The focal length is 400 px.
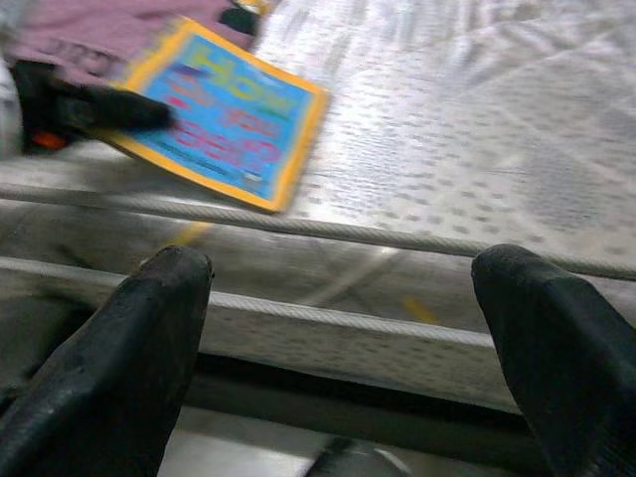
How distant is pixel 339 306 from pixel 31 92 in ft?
0.860

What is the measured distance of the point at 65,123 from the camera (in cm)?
28.3

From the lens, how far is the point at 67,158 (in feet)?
1.197

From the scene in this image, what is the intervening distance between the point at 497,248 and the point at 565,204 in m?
0.272

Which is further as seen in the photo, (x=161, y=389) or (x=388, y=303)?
(x=388, y=303)

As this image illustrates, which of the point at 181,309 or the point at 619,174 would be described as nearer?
the point at 181,309

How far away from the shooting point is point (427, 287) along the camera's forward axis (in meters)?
0.301

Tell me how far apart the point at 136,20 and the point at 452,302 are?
0.473 m

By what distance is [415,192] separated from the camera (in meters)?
0.333

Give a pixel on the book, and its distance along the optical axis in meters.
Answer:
[235,113], 0.370 meters

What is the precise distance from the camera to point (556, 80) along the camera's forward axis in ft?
1.409

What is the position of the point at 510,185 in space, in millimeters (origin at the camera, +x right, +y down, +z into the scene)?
(159, -42, 334)

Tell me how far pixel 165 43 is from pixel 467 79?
313mm

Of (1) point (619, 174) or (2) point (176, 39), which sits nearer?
(1) point (619, 174)

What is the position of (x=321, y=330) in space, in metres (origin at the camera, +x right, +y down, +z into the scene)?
(0.003, 0.082, 0.351)

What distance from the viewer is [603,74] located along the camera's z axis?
0.435 metres

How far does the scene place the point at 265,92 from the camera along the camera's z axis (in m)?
0.397

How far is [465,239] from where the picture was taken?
301 mm
